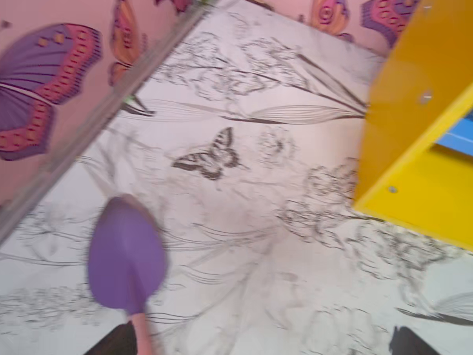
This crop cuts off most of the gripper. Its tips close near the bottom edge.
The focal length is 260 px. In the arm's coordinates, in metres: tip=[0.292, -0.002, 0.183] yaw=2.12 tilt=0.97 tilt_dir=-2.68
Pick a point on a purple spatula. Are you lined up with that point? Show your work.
Purple spatula: pixel (127, 254)
Where the gripper would land, going straight down: (236, 345)
Offset right in the image ≈ -0.111 m
Offset up in the image ≈ 0.075 m
Image right, in the arm's axes = (cos(yaw), sin(yaw)) = (cos(2.12), sin(2.12)) = (-0.522, 0.853)
Image up, in the arm's axes = (-sin(yaw), cos(yaw)) = (-0.853, -0.522)
Move = offset right · image right + offset up · image up = -0.111 · (-0.522, 0.853) + 0.075 · (-0.853, -0.522) = (-0.006, -0.134) m
Target = tip + move = (0.292, -0.002) + (-0.006, -0.134) = (0.286, -0.136) m
Length of the move = √((-0.006)² + (-0.134)²) = 0.134 m
Lined up (within 0.02 m)? 0.134 ≥ 0.02, so no
